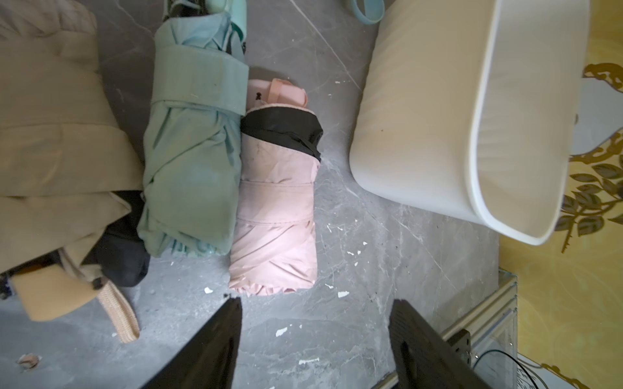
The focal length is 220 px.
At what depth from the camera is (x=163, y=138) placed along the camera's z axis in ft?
0.394

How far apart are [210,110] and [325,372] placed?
0.280m

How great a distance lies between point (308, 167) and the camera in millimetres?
172

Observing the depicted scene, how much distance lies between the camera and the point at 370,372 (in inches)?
11.18

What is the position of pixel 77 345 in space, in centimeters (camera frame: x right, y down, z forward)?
(-16.1, 10.0, 14.8)

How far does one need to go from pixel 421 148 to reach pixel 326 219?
0.119m

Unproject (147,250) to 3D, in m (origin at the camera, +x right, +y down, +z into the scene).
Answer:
(-0.089, 0.031, 0.117)

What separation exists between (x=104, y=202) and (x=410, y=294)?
1.137ft

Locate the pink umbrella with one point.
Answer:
[276, 215]

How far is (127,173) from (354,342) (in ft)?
0.928

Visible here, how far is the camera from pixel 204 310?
0.607ft

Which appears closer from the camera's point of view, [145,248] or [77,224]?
[77,224]

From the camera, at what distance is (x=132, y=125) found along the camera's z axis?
0.156 m

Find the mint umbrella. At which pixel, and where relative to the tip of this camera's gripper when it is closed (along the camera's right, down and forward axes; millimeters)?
[191, 161], offset (-67, -65, 25)

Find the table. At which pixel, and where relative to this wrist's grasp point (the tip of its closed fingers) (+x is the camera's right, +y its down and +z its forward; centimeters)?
(378, 256), offset (8.3, 3.0, 18.2)

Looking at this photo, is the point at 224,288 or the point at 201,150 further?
the point at 224,288

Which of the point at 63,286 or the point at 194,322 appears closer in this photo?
the point at 63,286

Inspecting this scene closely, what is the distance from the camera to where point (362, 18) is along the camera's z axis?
0.209 metres

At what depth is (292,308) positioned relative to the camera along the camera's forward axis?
22.4 cm

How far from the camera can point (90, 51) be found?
0.117 metres

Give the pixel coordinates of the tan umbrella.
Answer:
[51, 141]
